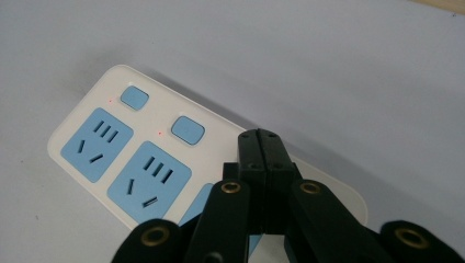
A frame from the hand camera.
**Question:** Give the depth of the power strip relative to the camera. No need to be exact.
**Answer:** Approximately 13 centimeters.

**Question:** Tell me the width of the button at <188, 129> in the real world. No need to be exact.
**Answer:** The button at <188, 129>: about 1 centimeter.

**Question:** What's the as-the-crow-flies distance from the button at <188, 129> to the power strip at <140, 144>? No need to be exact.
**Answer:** Roughly 3 centimeters in a straight line.

